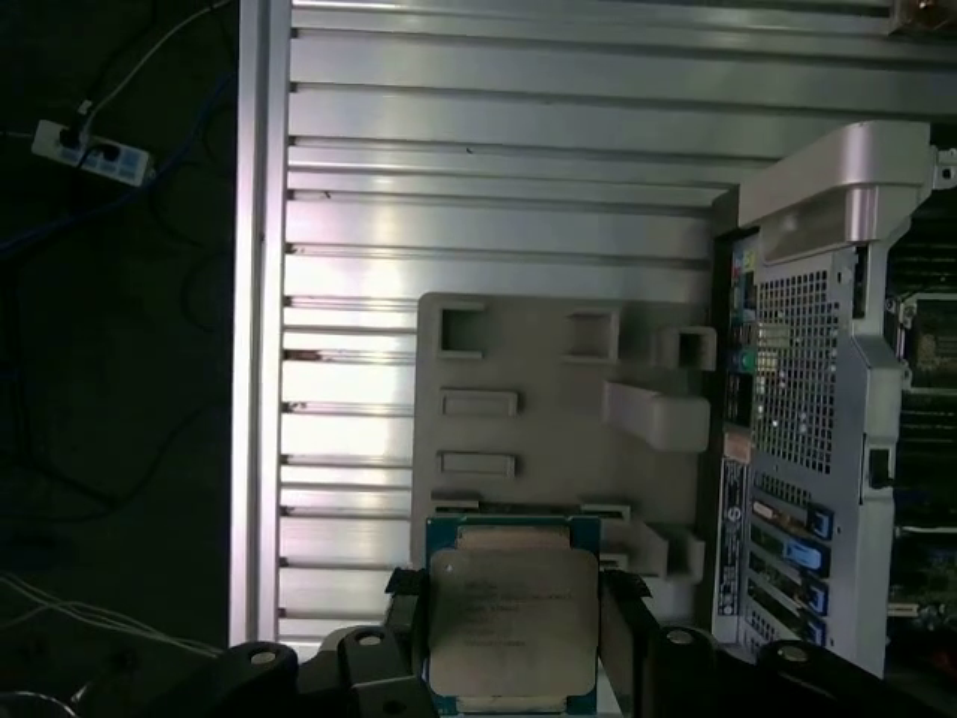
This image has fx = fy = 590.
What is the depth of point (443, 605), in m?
0.142
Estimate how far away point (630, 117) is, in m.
0.440
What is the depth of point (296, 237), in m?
0.437
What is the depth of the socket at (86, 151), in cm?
115.6
